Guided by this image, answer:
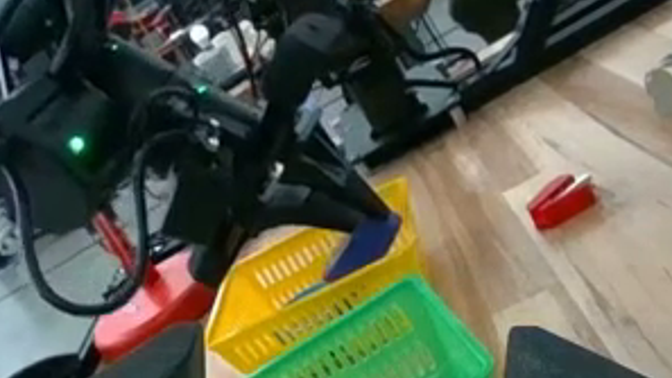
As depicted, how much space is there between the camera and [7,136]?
1.267ft

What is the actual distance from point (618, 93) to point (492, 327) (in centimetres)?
29.1

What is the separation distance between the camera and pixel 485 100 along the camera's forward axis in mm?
786

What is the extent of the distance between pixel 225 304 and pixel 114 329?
0.221 metres

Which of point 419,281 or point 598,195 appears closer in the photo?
point 419,281

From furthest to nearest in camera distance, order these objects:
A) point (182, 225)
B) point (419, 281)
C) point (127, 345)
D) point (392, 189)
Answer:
point (127, 345), point (392, 189), point (182, 225), point (419, 281)

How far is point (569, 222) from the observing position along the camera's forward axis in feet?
1.556

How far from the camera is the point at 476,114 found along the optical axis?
2.526 feet

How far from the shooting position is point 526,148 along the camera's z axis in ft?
2.045

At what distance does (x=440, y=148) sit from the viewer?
2.412 feet

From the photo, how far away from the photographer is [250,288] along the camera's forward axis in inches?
22.81

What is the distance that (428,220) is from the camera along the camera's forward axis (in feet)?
1.971

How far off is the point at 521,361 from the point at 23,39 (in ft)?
1.271

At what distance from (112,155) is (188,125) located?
0.047m

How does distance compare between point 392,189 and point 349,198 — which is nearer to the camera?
point 349,198

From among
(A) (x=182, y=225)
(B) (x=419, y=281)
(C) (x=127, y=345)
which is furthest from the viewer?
(C) (x=127, y=345)

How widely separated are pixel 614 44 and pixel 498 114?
0.129m

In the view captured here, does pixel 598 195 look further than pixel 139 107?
Yes

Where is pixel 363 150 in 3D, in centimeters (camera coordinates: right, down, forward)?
(2.8, -4.0, 79.6)

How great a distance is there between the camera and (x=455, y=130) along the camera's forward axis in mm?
759

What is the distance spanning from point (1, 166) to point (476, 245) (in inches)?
12.21

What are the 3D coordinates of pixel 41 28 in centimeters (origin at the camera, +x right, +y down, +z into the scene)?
(-16.7, -9.1, 41.4)

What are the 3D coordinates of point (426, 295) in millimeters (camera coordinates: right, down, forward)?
(44, 53, 362)
